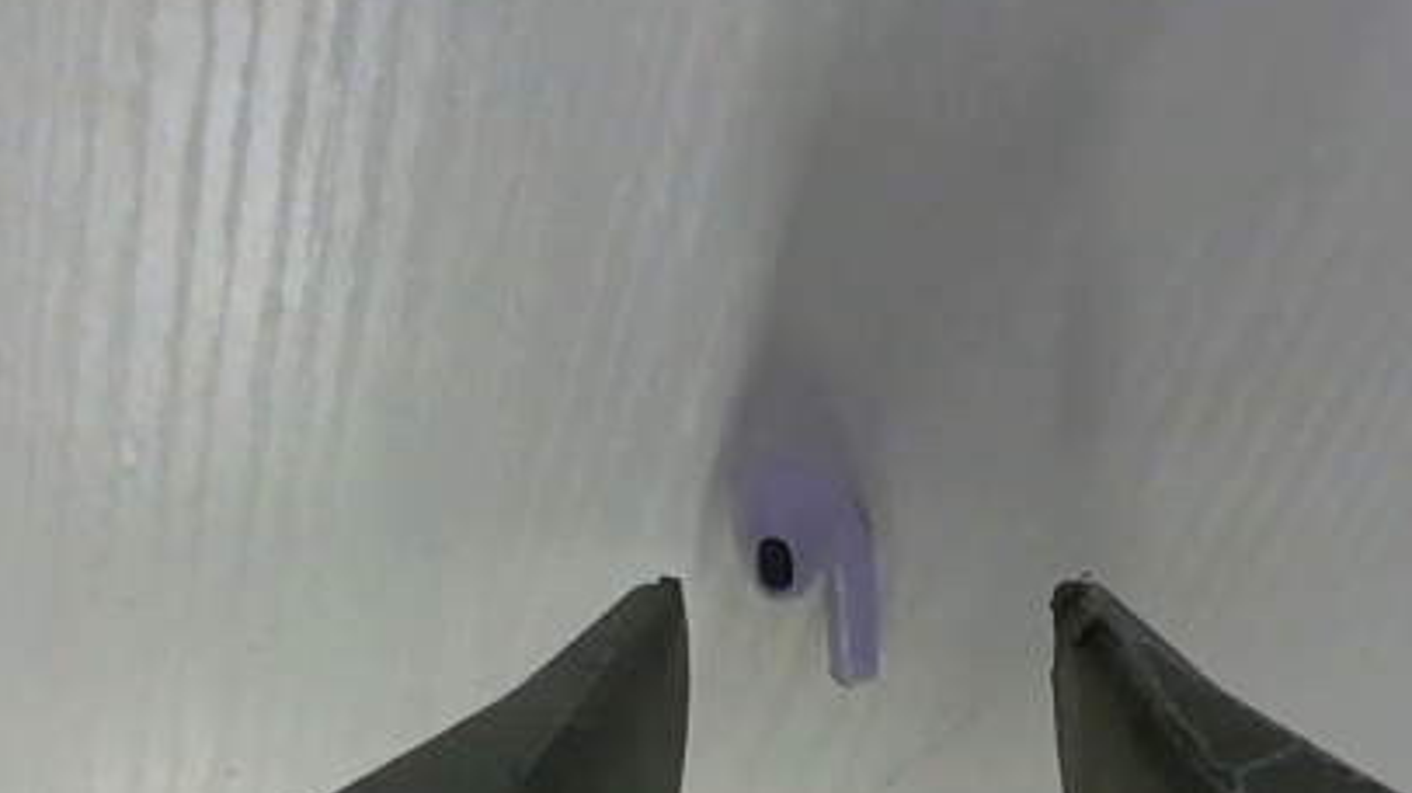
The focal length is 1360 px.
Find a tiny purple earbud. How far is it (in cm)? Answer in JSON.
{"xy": [798, 519], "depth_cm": 16.0}
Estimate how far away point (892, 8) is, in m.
0.138
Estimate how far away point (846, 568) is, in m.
0.163
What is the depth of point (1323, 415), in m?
0.161
